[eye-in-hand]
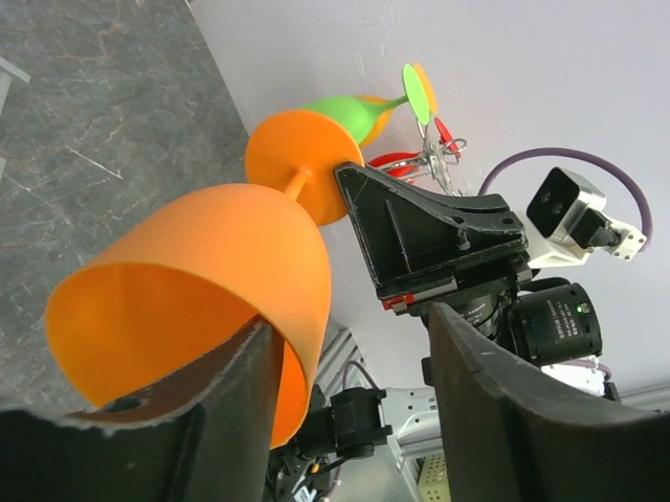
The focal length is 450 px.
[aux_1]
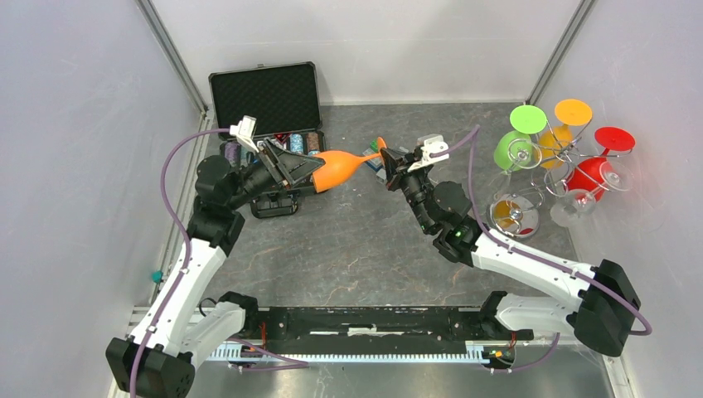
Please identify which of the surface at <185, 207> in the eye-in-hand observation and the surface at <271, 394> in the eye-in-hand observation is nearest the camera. The surface at <271, 394> in the eye-in-hand observation
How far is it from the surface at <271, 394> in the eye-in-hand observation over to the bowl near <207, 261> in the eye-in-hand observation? Approx. 4.1 centimeters
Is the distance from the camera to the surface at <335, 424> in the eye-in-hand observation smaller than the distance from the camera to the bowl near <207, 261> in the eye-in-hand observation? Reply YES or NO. NO
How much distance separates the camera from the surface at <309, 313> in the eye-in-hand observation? Approx. 14.7 centimeters
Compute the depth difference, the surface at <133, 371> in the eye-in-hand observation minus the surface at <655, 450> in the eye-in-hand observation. Approx. 13.1 centimeters
